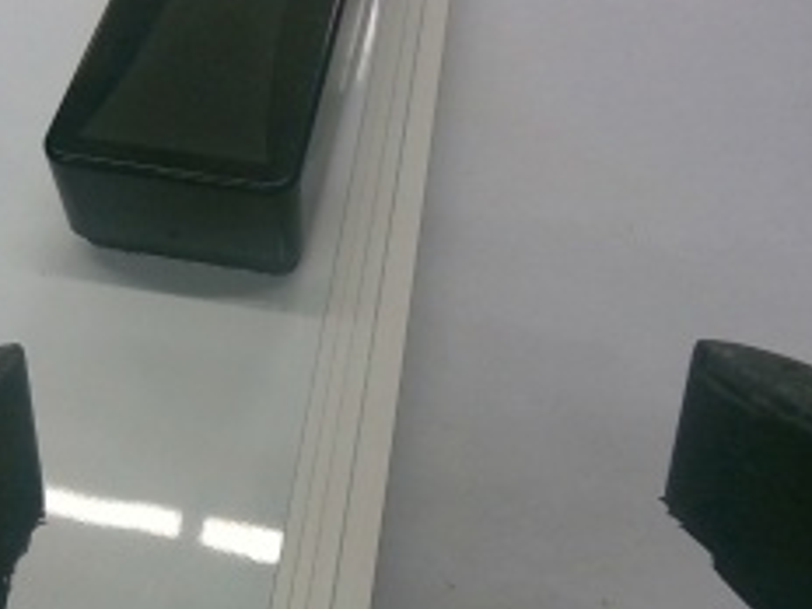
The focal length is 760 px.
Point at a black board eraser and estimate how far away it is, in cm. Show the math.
Location: (180, 148)
Edge pixels: (73, 83), (315, 122)
Apparent span = sqrt((315 - 73)^2 + (122 - 83)^2) = 245 px
Real span ≈ 4.9 cm
Depth = focal length * real span / apparent span = 760 * 4.9 / 245 = 15.2 cm
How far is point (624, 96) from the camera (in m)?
0.20
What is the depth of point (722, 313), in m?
0.17
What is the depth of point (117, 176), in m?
0.15
